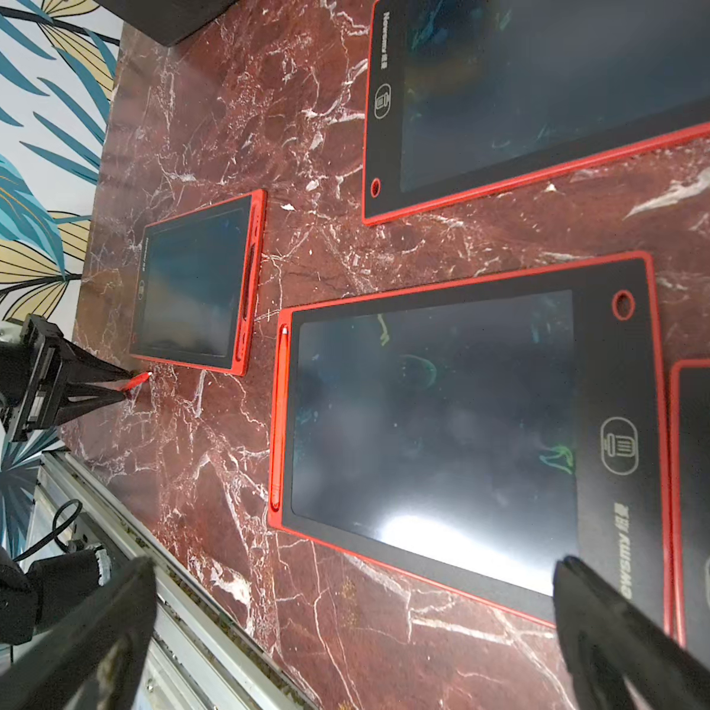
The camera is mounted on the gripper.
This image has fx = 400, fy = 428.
(1) Need to align with the writing tablet at [516, 92]: what's my horizontal and vertical correction? A rough figure will do.
Solution: 81 mm right and 106 mm up, roughly.
(2) Is the small tablet at [197, 287] left or right of the robot hand?
Solution: Left.
(3) Is the gripper going to be short of the small tablet at [197, 287] even after moving 600 mm in the direction it points? (Y/N)
Solution: N
(4) The writing tablet at [516, 92]: how far in front of the fingers, along the direction the hand points? A rough figure will do.
Solution: Still 169 mm.
